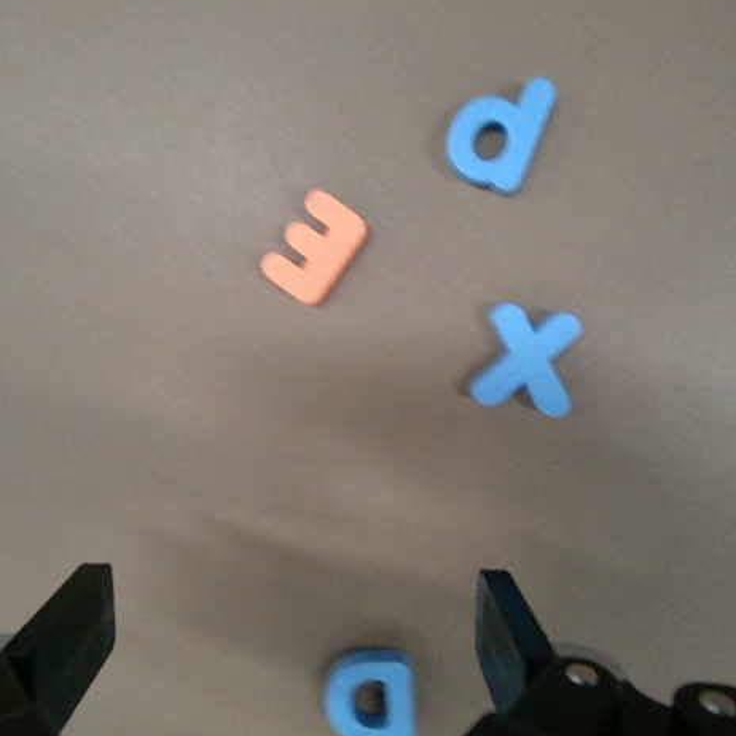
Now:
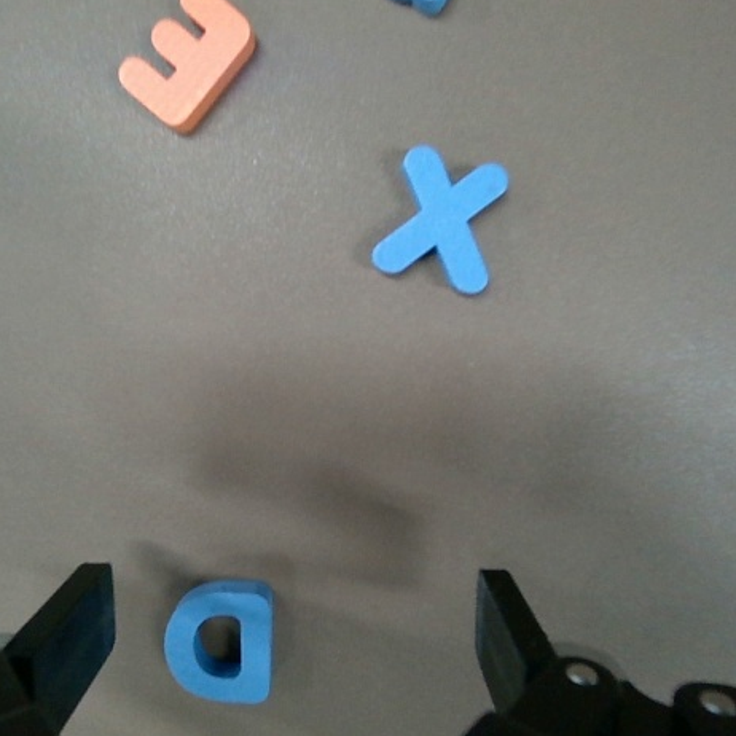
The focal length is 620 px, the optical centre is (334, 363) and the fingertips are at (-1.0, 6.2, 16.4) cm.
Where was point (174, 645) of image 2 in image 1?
[334, 706]
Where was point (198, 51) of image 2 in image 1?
[323, 244]
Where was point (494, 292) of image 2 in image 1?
[576, 415]
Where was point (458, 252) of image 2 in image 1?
[542, 384]
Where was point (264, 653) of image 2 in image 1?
[408, 709]
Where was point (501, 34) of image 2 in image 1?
[565, 208]
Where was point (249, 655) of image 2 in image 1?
[396, 711]
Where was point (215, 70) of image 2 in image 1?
[338, 257]
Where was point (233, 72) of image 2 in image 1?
[351, 255]
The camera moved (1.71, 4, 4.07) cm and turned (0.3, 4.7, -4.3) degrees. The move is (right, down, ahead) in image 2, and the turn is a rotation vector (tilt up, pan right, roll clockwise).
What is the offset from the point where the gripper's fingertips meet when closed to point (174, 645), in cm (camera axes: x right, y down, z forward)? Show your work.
In image 1: (334, 706)
Lens distortion: small
Corrected for the turn = (334, 706) rotated by (-0.3, -4.7, 4.3) degrees = (257, 709)
Shift in x = 257 − 174 = 83 px
Pixels from centre = 257 − 334 = -77 px
Depth = (focal length × move right − pixels from centre × move ahead) / shift = (620 × 1.71 − (-77) × 4.07) / 83 = (1060.2 − (-313.39)) / 83 = 1373.59 / 83 = 16.5 cm
Right of the camera = (x − centre x) × depth / focal length = (174 − 334) × 16.5 / 620 = -4.3 cm
Down from the camera = (y − centre y) × depth / focal length = (645 − 363) × 16.5 / 620 = 7.5 cm
From the fingertips = (right, down, depth) − fingertips = (-4.3, 7.5, 16.5) − (-1.0, 6.2, 16.4) = (-3.3, 1.3, 0.1) cm
Between the fingers? maybe
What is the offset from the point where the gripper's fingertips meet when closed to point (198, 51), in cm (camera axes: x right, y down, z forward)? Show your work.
In image 1: (323, 244)
Lens distortion: small
Corrected for the turn = (323, 244) rotated by (-0.3, -4.7, 4.3) degrees = (281, 244)
Shift in y = 244 − 51 = 193 px
Pixels from centre = 244 − 363 = -119 px
Depth = (focal length × move down − pixels from centre × move ahead) / shift = (620 × 4 − (-119) × 4.07) / 193 = (2480 − (-484.33)) / 193 = 2964.33 / 193 = 15.4 cm
Right of the camera = (x − centre x) × depth / focal length = (198 − 334) × 15.4 / 620 = -3.4 cm
Down from the camera = (y − centre y) × depth / focal length = (51 − 363) × 15.4 / 620 = -7.7 cm
From the fingertips = (right, down, depth) − fingertips = (-3.4, -7.7, 15.4) − (-1.0, 6.2, 16.4) = (-2.4, -13.9, -1.0) cm
Between the fingers? no
